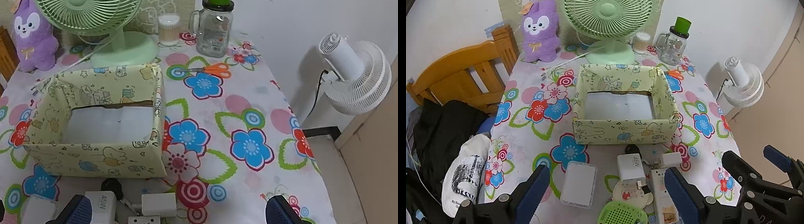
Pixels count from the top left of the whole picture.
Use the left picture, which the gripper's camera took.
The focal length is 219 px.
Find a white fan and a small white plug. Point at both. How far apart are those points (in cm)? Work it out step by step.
White fan: at (354, 74), depth ≈ 51.9 cm
Small white plug: at (159, 204), depth ≈ 27.6 cm
Difference across the image ≈ 66.5 cm
Depth difference = 51.9 - 27.6 = 24.3 cm
Total distance = √(difference across the image² + depth difference²) = √(66.5² + 24.3²) = 70.8 cm
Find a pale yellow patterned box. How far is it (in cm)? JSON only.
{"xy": [98, 158], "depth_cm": 26.6}
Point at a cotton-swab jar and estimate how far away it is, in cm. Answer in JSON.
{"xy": [168, 30], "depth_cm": 50.5}
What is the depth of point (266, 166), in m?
0.348
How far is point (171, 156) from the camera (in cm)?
35.8
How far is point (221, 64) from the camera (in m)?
0.500
